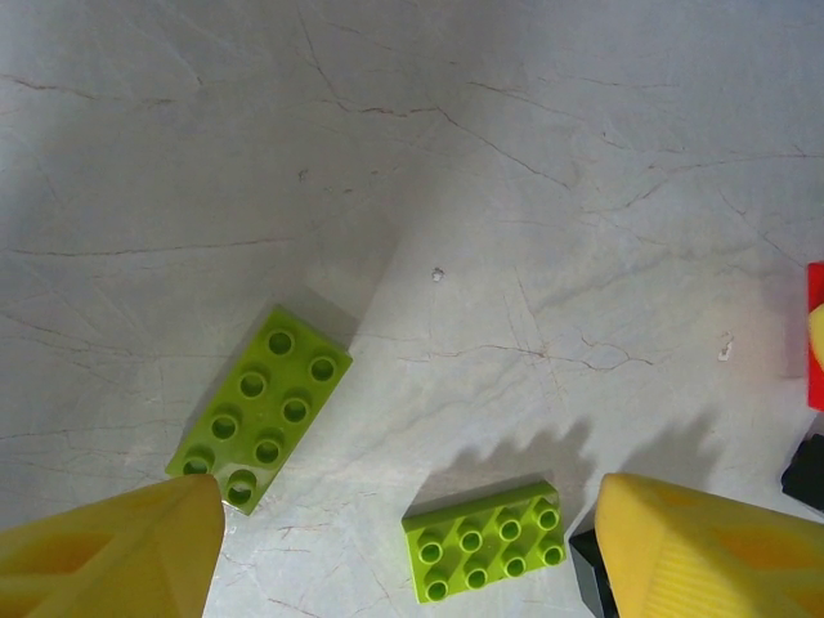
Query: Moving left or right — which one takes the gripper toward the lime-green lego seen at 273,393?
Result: left
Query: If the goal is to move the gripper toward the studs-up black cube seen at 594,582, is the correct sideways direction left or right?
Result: right
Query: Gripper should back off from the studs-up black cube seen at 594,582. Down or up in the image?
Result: up
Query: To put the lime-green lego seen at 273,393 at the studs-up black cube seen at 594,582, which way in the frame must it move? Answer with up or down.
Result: down
